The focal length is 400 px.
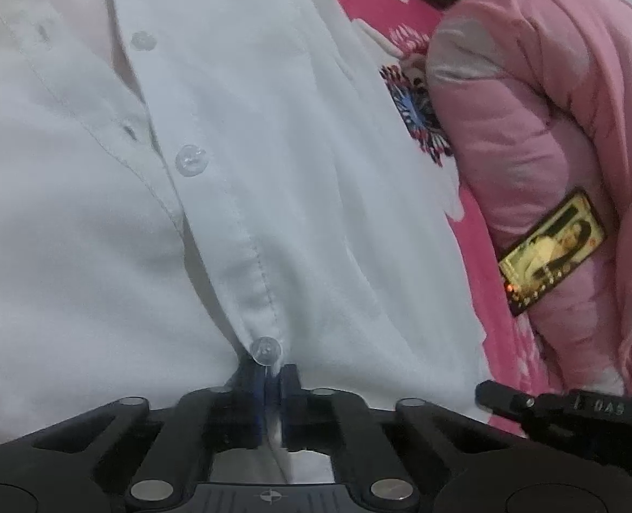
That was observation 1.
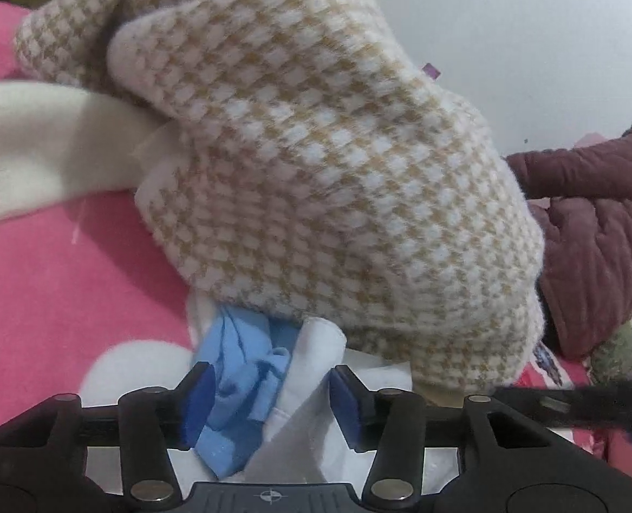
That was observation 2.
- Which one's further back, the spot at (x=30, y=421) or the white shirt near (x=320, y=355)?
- The white shirt near (x=320, y=355).
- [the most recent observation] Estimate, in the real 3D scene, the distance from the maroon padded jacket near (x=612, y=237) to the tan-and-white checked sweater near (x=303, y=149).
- 792 mm.
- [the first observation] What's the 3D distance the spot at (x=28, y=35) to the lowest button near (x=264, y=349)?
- 156 mm.
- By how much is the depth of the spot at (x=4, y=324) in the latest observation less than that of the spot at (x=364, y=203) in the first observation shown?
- 83 mm.
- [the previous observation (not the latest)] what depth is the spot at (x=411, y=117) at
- 390 mm.
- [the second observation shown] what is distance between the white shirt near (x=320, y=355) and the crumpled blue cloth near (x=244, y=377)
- 32 mm.
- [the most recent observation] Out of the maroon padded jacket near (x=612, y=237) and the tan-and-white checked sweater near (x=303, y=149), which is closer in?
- The tan-and-white checked sweater.
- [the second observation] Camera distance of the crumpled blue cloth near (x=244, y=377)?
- 158 mm.
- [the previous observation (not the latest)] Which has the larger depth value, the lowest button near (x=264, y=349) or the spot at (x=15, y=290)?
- The lowest button near (x=264, y=349).
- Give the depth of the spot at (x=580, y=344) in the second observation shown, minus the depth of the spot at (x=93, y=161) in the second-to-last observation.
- 595 mm.
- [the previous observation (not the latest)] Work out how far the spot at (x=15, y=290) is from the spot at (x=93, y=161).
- 50 mm.
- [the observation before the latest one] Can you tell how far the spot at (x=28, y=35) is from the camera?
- 112 mm.
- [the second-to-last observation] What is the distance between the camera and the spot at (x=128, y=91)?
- 132 mm.
